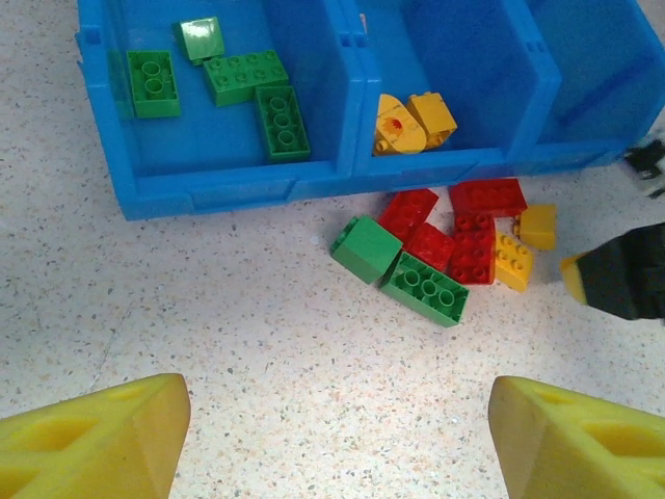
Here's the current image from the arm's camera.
(1) Moving the yellow brick at pixel <513, 259> only sideways to close the gap with the green brick at pixel <366, 248>, does it go right or left?
A) right
B) left
Solution: B
(2) If a robot mixed up left and right and fetched what it thought was the left one of the green brick at pixel <366, 248> and the red plastic brick at pixel <497, 198> in this image, which would it bring, the green brick at pixel <366, 248> or the red plastic brick at pixel <497, 198>?
A) the green brick
B) the red plastic brick
Solution: B
